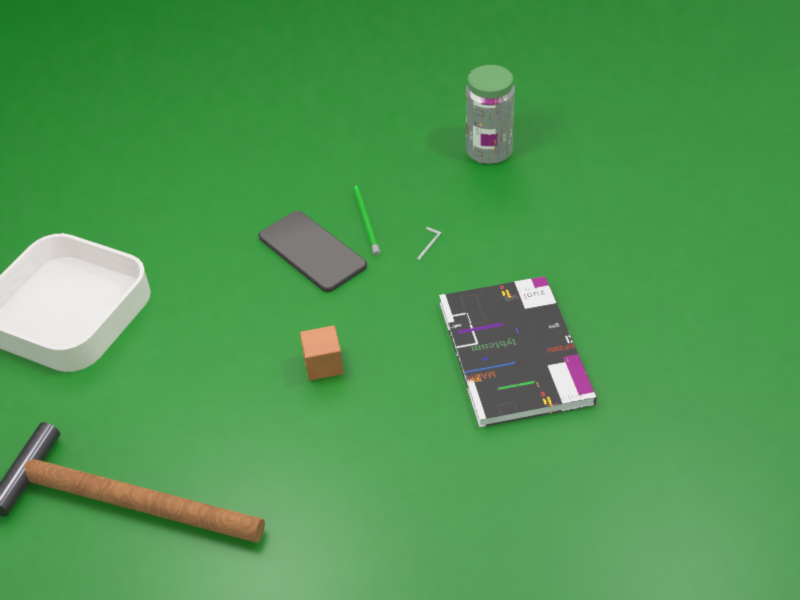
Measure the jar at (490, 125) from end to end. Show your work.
True size ≈ 13.6 cm
Endpoints: (490, 65), (490, 163)
Size in the image = 163 − 65 = 98 px
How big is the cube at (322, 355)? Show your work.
True size ≈ 5.6 cm
Endpoints: (317, 329), (326, 376)
Size in the image = √((326 − 317)² + (376 − 329)²) = 48 px
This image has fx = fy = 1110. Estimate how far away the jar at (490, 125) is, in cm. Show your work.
Depth = focal length × true size ÷ size in the image = 1110 × 13.6 ÷ 98 = 154.0 cm
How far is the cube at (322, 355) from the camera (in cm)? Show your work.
Depth = focal length × true size ÷ size in the image = 1110 × 5.6 ÷ 48 = 129.5 cm
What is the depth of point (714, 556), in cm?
111.9
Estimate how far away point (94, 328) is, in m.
1.321
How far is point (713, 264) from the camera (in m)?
1.407
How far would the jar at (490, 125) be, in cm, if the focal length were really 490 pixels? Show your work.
Depth = focal length × true size ÷ size in the image = 490 × 13.6 ÷ 98 = 68.0 cm
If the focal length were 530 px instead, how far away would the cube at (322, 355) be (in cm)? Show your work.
Depth = focal length × true size ÷ size in the image = 530 × 5.6 ÷ 48 = 61.8 cm
